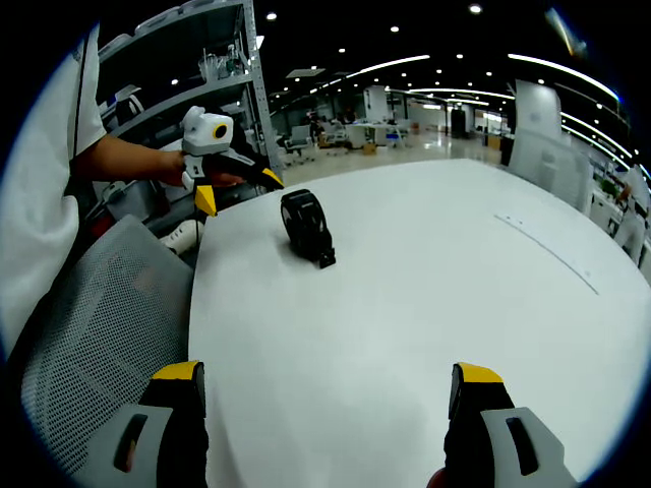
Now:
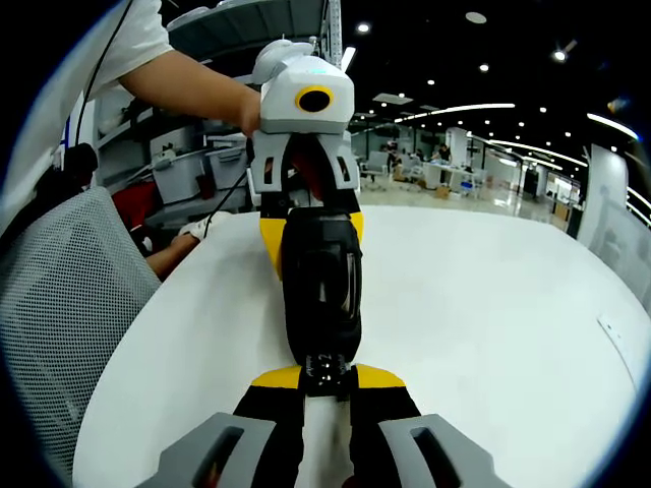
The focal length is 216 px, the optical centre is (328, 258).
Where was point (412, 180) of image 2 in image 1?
[338, 144]
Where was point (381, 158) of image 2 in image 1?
[304, 130]
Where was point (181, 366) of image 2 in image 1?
[247, 293]
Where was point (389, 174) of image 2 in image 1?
[314, 144]
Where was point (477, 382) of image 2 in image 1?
[398, 250]
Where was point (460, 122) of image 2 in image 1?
[376, 80]
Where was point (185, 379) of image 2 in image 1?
[254, 296]
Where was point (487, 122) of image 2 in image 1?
[404, 75]
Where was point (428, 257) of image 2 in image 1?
[358, 203]
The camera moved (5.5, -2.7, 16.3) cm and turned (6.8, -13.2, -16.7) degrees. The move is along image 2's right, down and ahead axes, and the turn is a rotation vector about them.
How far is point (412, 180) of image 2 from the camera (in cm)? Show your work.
Match in image 1: (338, 144)
Lens distortion: too large to triangulate
Depth ~ 448.7 cm
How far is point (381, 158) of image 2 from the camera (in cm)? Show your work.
Match in image 1: (304, 130)
Lens distortion: too large to triangulate
Depth ~ 454.1 cm
